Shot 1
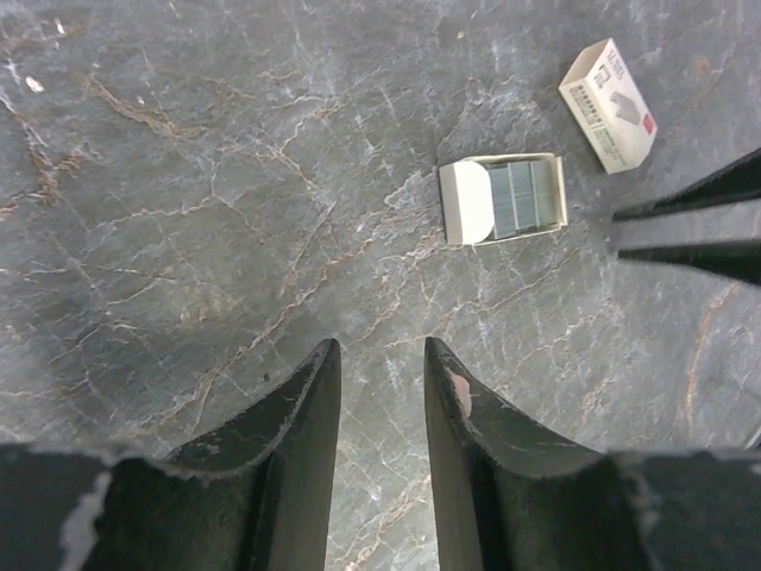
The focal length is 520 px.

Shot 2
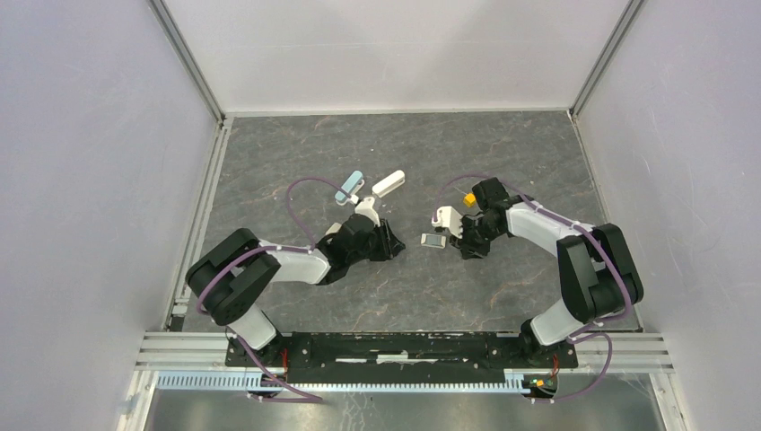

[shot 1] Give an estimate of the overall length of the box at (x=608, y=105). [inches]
~2.4 inches
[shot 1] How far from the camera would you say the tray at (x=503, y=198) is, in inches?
~7.7 inches
